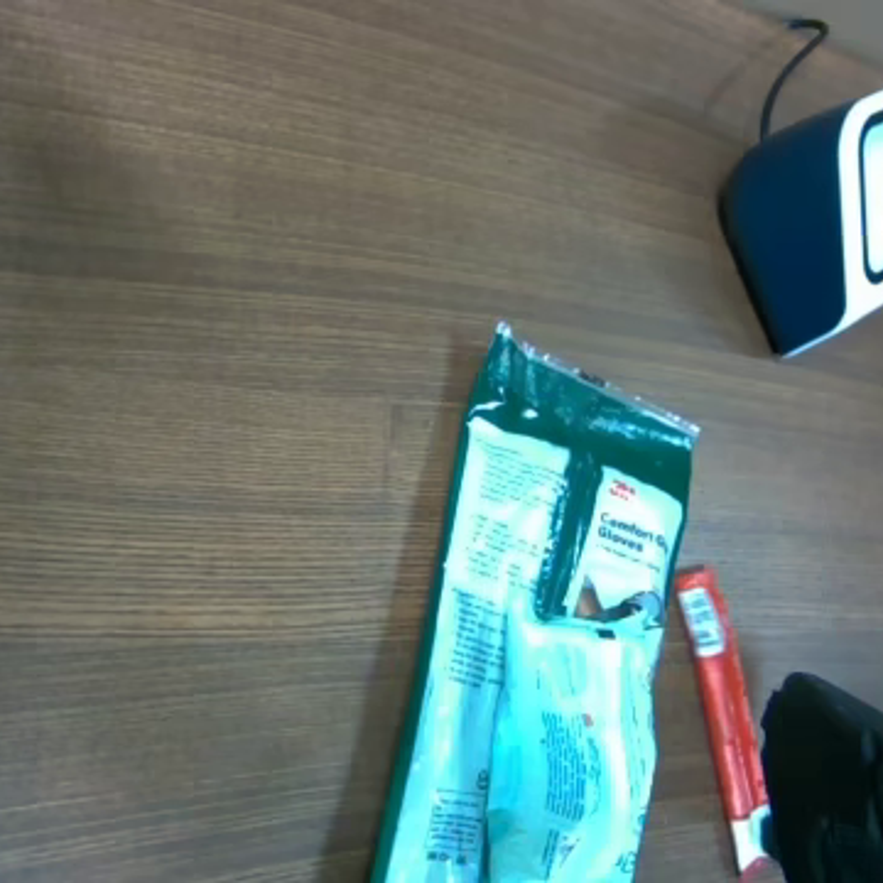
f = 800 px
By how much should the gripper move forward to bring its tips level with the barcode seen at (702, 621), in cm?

25.2

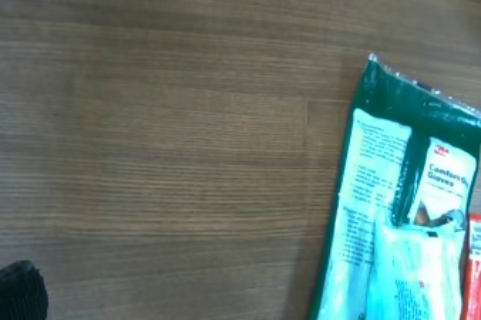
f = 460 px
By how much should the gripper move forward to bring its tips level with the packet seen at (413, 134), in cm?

25.9

